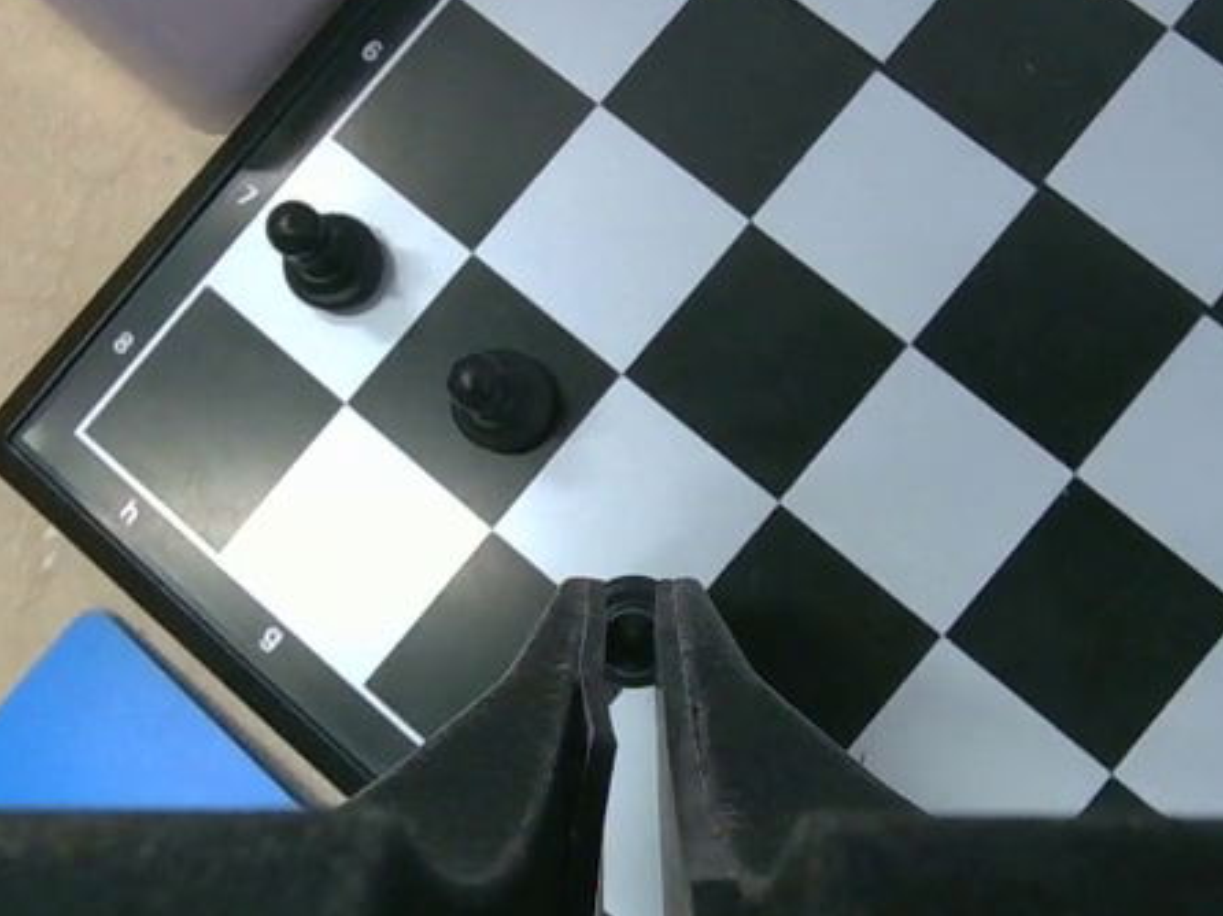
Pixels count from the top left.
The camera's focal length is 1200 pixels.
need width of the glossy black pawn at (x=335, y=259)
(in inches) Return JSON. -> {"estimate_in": 0.6}
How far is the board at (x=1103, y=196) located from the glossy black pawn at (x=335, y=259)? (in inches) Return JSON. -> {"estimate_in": 4.7}
